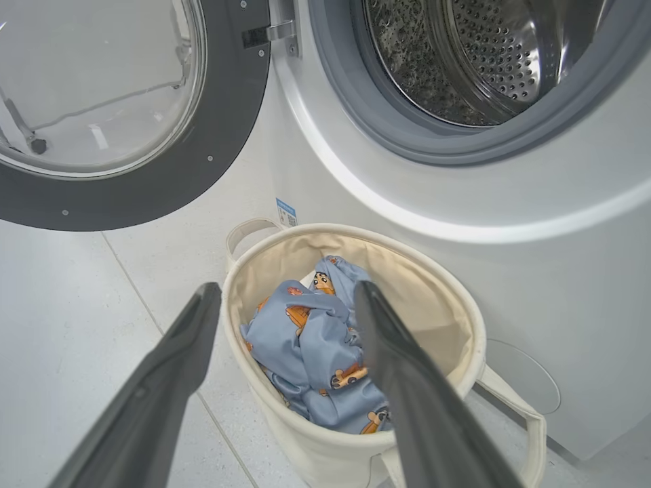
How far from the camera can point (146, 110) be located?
398 millimetres

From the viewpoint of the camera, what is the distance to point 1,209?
0.363 m

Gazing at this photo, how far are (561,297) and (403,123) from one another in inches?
9.76

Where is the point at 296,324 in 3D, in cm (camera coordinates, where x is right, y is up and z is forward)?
(-3.0, -8.1, 33.1)

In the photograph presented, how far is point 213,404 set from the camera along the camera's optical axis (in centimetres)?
50.7

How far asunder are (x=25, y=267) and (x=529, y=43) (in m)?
1.247

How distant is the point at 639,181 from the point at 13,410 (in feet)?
2.862

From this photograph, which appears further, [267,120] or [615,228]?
[267,120]

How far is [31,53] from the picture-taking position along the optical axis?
1.023ft

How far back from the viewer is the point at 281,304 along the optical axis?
34.4cm

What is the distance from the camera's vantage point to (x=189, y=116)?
422 mm

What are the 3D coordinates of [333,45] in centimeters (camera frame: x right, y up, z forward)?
(0.9, 25.2, 42.2)

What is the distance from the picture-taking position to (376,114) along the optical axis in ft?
1.398

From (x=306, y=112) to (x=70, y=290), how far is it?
703mm

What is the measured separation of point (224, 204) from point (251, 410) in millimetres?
659

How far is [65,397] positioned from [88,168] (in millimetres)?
418

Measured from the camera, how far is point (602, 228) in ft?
0.902

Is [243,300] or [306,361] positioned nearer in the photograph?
[306,361]

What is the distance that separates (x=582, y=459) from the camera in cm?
40.9

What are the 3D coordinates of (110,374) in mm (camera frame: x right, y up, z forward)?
(-390, -238, 559)

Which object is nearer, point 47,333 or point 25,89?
point 25,89

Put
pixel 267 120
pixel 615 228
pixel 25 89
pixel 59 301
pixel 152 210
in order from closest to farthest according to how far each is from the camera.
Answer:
pixel 615 228 → pixel 25 89 → pixel 152 210 → pixel 267 120 → pixel 59 301

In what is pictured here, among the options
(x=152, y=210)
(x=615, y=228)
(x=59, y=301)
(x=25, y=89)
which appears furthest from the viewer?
(x=59, y=301)
